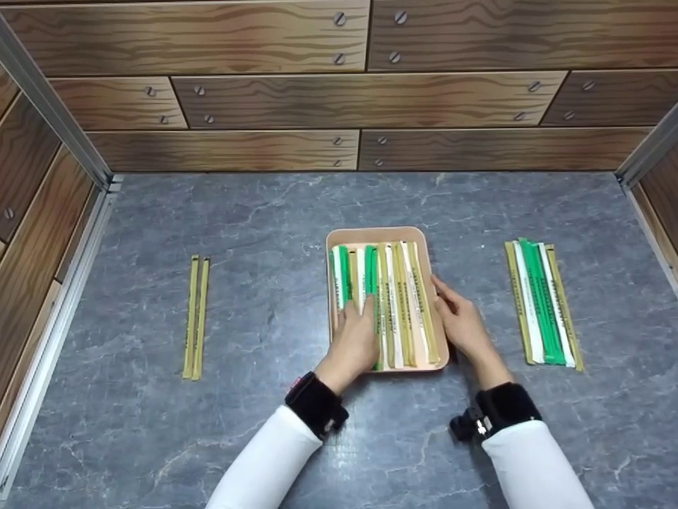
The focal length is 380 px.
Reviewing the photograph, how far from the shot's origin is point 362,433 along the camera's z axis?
60.0 centimetres

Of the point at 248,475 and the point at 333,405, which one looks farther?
the point at 333,405

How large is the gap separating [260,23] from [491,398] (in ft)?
2.147

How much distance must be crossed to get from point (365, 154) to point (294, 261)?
0.957ft

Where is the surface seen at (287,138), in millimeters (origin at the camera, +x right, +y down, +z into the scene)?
(-109, -247, 803)

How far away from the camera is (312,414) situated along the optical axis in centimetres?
48.9

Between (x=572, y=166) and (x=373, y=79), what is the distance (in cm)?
51.6

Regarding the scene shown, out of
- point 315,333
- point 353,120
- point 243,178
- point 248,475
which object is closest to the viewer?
point 248,475

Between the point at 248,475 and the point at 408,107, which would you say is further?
the point at 408,107

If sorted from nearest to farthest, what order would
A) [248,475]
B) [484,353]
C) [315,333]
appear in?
[248,475]
[484,353]
[315,333]

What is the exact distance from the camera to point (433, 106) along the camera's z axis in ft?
2.428

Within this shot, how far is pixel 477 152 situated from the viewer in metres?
0.848

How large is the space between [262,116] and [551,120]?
56.9 cm

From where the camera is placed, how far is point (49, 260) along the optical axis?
727mm

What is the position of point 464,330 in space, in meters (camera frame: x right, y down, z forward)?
(0.191, 0.116, 0.604)

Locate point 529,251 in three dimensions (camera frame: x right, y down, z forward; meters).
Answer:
(0.366, -0.007, 0.766)

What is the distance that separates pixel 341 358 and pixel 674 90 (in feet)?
2.523

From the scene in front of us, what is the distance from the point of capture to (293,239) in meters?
0.771

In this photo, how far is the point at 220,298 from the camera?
706mm

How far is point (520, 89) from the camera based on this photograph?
715 millimetres

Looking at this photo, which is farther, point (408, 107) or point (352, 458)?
point (408, 107)

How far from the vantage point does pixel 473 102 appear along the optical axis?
734 millimetres

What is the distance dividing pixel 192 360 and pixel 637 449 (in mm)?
699
